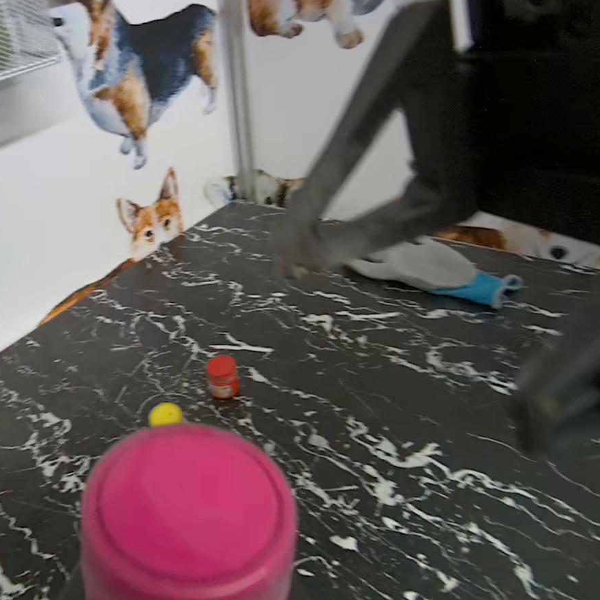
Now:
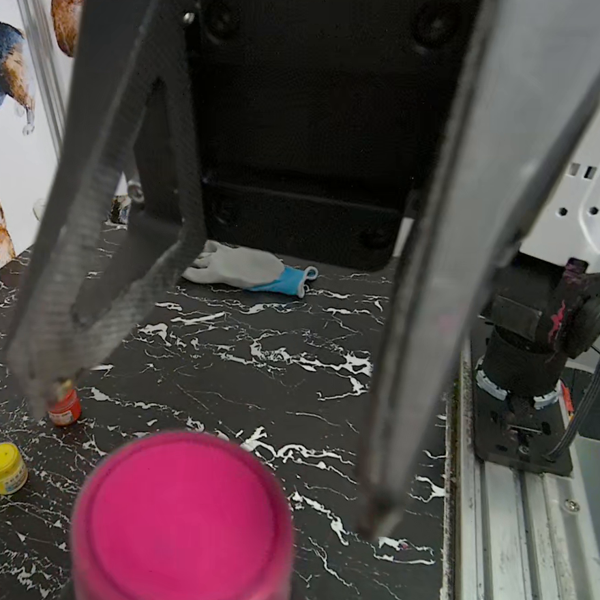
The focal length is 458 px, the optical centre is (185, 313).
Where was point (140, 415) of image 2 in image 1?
[297, 404]
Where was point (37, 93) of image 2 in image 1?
[222, 74]
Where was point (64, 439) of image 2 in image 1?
[221, 411]
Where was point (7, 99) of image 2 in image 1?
[194, 79]
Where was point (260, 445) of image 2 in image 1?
[432, 463]
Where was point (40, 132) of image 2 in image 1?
[220, 112]
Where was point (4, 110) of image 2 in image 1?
[190, 89]
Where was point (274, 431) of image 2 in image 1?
[450, 451]
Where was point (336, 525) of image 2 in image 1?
[522, 572]
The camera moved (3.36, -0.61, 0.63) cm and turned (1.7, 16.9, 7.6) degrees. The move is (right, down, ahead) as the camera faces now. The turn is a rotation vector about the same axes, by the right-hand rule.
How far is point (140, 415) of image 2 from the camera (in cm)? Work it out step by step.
In image 1: (297, 404)
Lens distortion: small, but non-square pixels can throw off triangulation
Estimated depth ≈ 50.1 cm
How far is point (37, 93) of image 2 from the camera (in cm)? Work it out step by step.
In image 1: (222, 74)
Lens distortion: small, but non-square pixels can throw off triangulation
Estimated depth ≈ 86.8 cm
